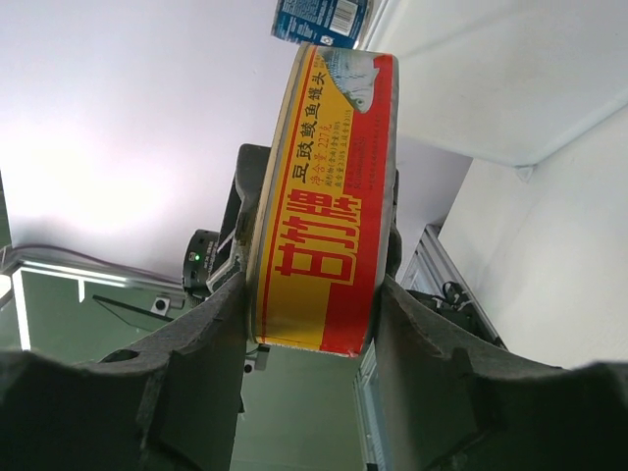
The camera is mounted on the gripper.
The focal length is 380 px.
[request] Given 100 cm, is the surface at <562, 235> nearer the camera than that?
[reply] yes
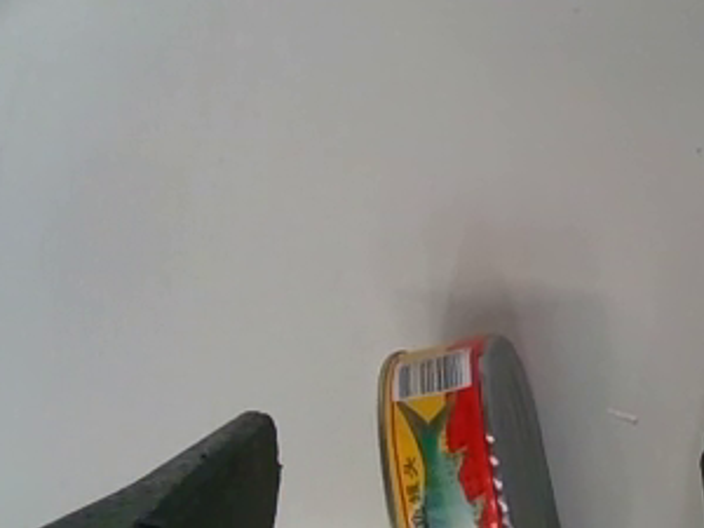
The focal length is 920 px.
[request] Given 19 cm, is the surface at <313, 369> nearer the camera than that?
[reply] no
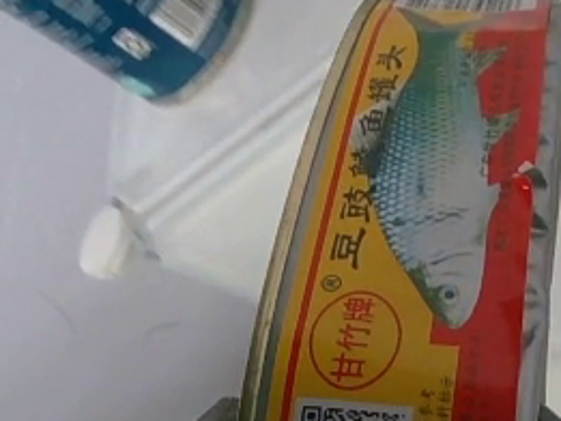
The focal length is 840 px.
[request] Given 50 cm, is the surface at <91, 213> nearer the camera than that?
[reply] no
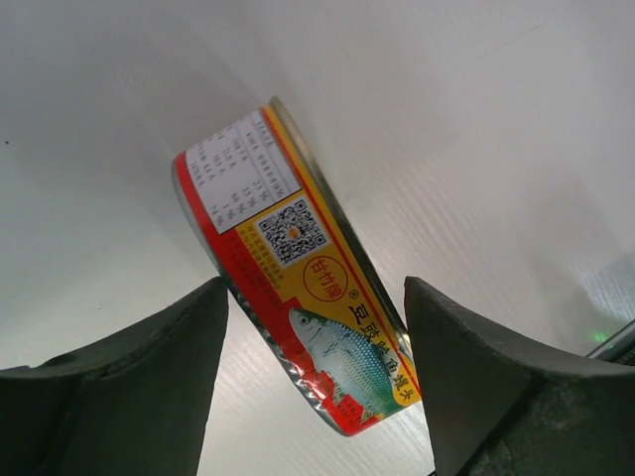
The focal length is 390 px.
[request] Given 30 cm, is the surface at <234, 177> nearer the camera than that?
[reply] yes
